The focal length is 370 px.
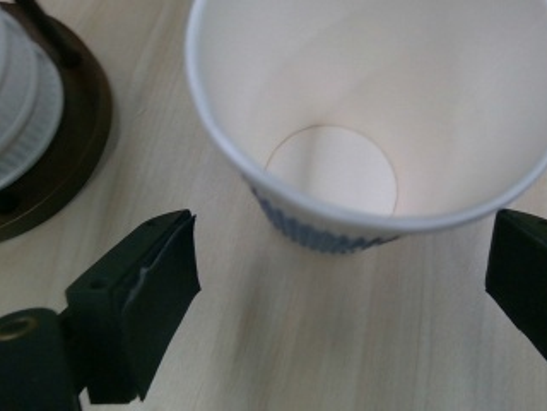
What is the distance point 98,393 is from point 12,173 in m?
0.107

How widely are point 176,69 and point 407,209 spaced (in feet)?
0.400

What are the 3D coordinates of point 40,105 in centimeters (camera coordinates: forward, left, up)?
(14.4, 8.5, 3.7)

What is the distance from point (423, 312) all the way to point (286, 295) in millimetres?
55

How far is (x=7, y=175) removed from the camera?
0.469 ft

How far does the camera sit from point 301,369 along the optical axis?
0.137 m

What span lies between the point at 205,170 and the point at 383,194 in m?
0.077

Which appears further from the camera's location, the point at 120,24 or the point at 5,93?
the point at 120,24

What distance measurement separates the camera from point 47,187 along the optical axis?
0.147 meters

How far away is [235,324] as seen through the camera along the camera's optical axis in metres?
0.142

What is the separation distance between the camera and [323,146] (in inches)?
6.46

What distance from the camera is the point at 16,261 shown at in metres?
0.149

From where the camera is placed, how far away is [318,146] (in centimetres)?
16.4

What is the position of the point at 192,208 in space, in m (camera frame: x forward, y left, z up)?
(0.156, 0.033, -0.001)

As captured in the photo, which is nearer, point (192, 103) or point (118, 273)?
point (118, 273)

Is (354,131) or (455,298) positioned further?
(354,131)

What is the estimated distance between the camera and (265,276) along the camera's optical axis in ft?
0.482

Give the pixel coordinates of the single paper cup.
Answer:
(383, 115)
